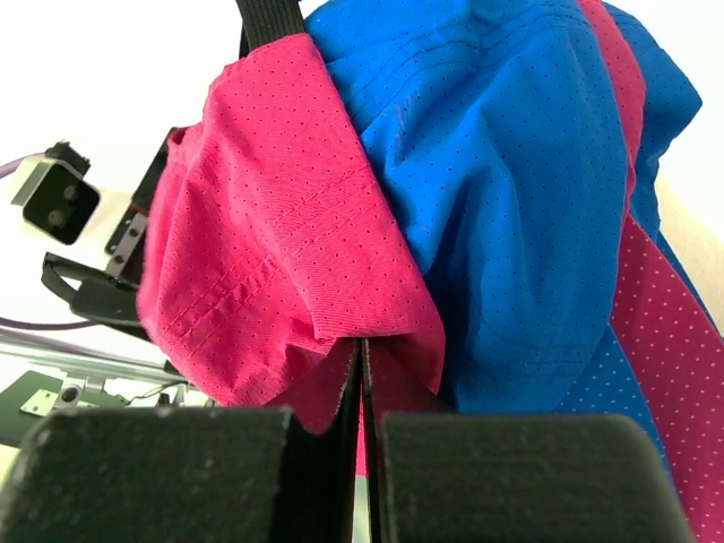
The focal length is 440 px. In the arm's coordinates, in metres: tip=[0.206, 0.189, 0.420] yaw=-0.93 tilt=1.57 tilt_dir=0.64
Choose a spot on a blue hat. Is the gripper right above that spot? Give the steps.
Blue hat: at (520, 204)
Going straight down, the gripper lands at: (363, 324)
Gap right in the image ≈ 0.062 m
Gap up in the image ≈ 0.008 m
Image right, in the arm's axes = (cos(yaw), sin(yaw)) = (cos(-0.93), sin(-0.93)) = (0.598, -0.802)
Image up, in the arm's axes = (-sin(yaw), cos(yaw)) = (0.802, 0.598)
Move = gap right × image right + gap up × image up = 0.062 × (0.598, -0.802) + 0.008 × (0.802, 0.598) = (0.043, -0.045) m
New position = tip + move = (0.206, 0.189) + (0.043, -0.045) = (0.249, 0.144) m
Length of the move = √(0.043² + (-0.045)²) = 0.062 m
Lined up (within 0.02 m)? 0.062 ≥ 0.02, so no
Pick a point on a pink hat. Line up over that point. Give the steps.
Pink hat: at (272, 260)
Going straight down, the gripper lands at: (363, 324)
Gap right in the image ≈ 0.010 m, after correcting for the viewing angle (in raw pixels, the point is left of the landing spot)
Gap up in the image ≈ 0.005 m
Image right, in the arm's axes = (cos(yaw), sin(yaw)) = (cos(-0.93), sin(-0.93)) = (0.598, -0.802)
Image up, in the arm's axes = (-sin(yaw), cos(yaw)) = (0.802, 0.598)
Move = gap right × image right + gap up × image up = 0.010 × (0.598, -0.802) + 0.005 × (0.802, 0.598) = (0.010, -0.005) m
New position = tip + move = (0.206, 0.189) + (0.010, -0.005) = (0.216, 0.184) m
Length of the move = √(0.010² + (-0.005)²) = 0.011 m
Lined up already (within 0.02 m)? 0.011 < 0.02, so yes
